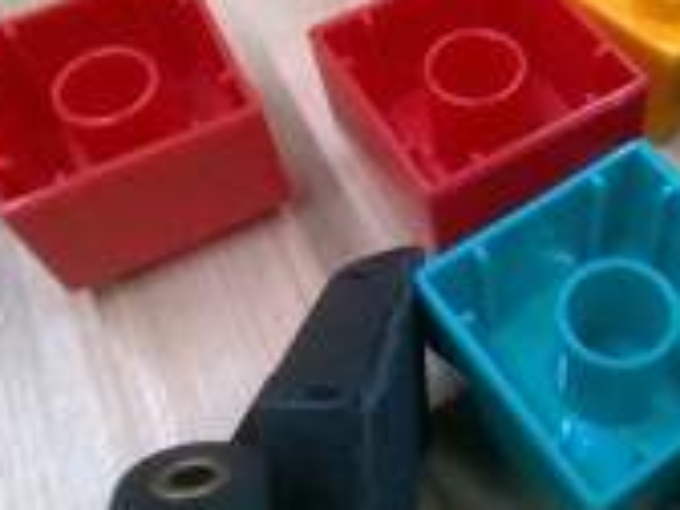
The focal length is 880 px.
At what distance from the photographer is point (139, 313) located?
0.12 m

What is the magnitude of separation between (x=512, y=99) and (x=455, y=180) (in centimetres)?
1.3

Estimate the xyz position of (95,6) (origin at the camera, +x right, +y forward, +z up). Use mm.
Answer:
(-29, 115, 30)

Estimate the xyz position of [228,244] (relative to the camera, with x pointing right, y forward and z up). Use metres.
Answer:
(-0.015, 0.128, 0.001)

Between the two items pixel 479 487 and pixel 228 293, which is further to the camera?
pixel 228 293

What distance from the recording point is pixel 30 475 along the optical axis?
0.381ft

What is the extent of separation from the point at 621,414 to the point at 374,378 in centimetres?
2.8

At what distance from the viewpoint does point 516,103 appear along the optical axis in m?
0.10

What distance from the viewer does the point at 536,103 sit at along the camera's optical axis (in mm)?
108

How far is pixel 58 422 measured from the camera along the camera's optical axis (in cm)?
11.9

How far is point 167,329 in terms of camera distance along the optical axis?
0.403 feet

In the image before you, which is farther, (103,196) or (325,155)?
(325,155)

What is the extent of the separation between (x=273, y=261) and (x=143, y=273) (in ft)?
0.06

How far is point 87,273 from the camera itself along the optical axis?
122 millimetres

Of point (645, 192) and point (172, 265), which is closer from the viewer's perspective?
point (645, 192)

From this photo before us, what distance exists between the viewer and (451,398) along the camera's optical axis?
101mm

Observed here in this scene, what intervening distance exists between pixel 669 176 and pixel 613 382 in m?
0.02

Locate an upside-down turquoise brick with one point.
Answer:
[621, 354]
